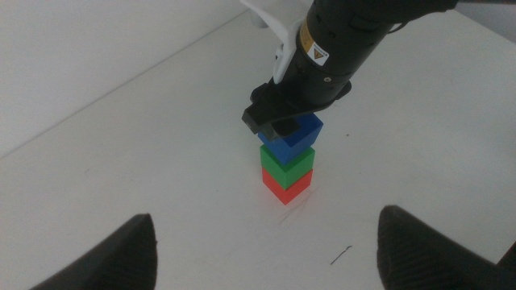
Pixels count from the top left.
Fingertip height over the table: 37 cm
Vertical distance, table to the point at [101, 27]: 14 cm
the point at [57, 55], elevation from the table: 13 cm
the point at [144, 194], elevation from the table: 0 cm
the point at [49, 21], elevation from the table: 18 cm
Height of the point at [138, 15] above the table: 13 cm
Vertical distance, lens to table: 49 cm
